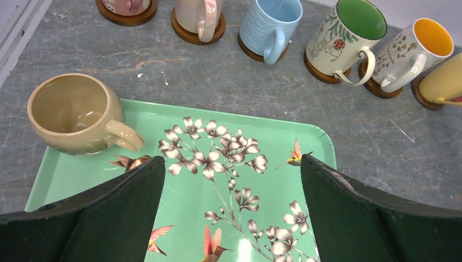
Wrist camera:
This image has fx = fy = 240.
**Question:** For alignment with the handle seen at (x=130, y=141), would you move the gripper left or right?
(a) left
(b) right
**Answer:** a

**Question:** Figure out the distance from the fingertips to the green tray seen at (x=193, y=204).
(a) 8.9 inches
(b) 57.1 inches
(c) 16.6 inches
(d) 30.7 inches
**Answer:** a

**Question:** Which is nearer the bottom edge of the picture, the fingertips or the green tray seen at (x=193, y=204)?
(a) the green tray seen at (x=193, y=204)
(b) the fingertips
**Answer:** a

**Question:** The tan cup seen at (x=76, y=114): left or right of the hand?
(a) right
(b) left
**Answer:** b

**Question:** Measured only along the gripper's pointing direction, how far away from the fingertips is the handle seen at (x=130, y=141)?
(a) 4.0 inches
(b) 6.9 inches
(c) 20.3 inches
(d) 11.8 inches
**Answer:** a

